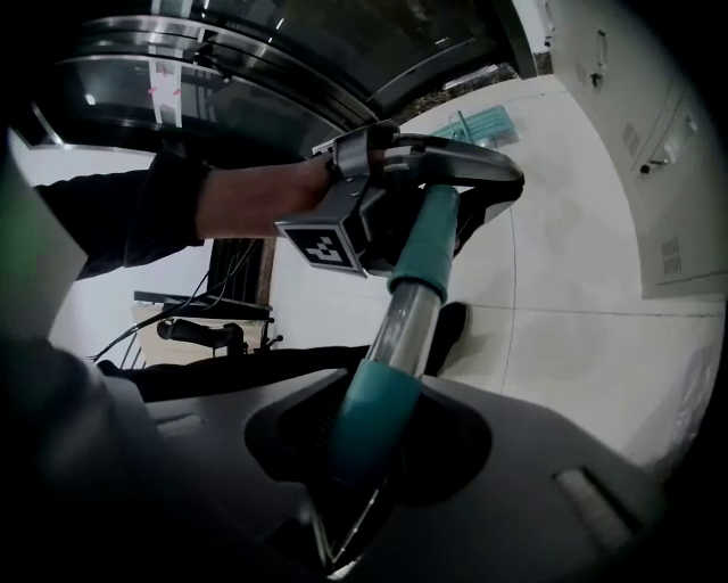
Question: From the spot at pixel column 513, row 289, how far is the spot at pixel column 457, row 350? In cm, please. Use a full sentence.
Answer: A string stretched from the spot at pixel column 513, row 289 to the spot at pixel column 457, row 350 would measure 24.3 cm.

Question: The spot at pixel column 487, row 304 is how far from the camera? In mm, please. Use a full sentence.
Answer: The estimated depth of the spot at pixel column 487, row 304 from the camera is 436 mm.

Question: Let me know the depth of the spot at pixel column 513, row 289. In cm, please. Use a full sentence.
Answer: The z-distance from the camera to the spot at pixel column 513, row 289 is 38.5 cm.

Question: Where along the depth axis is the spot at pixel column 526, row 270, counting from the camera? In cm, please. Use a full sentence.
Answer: Measured from the camera, the spot at pixel column 526, row 270 is 36.3 cm away.

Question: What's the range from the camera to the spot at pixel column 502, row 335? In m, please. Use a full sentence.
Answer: Seen from the camera, the spot at pixel column 502, row 335 lies at a depth of 0.397 m.

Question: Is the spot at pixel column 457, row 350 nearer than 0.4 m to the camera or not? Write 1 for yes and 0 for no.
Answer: 0

